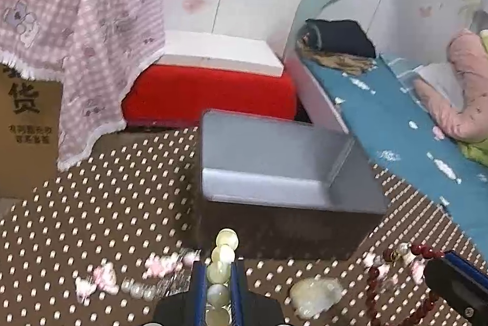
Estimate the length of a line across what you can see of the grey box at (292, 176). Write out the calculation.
True size: about 11.7 cm
Edges: (282, 258), (300, 123)
Size in pixels = sqrt((300 - 282)^2 + (258 - 123)^2) = 136 px
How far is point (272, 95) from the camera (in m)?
1.328
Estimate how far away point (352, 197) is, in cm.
27.3
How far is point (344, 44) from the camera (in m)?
1.249
